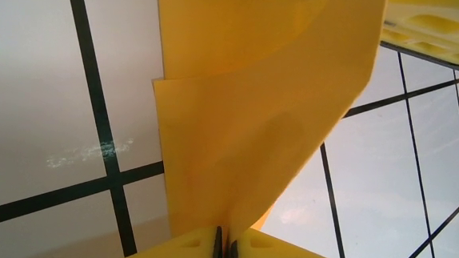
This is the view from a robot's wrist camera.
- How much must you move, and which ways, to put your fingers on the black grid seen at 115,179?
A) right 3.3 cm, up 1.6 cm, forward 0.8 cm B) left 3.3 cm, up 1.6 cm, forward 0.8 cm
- B
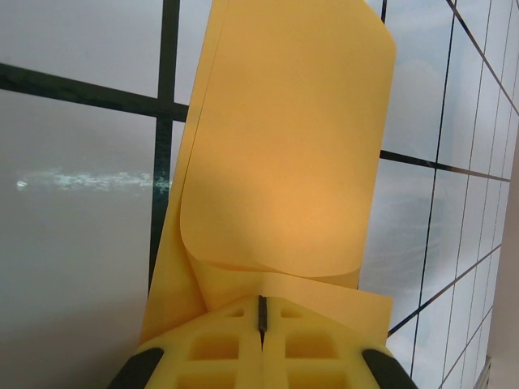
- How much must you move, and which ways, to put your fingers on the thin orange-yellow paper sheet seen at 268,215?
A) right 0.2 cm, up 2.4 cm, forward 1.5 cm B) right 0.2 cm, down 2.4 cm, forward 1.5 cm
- A
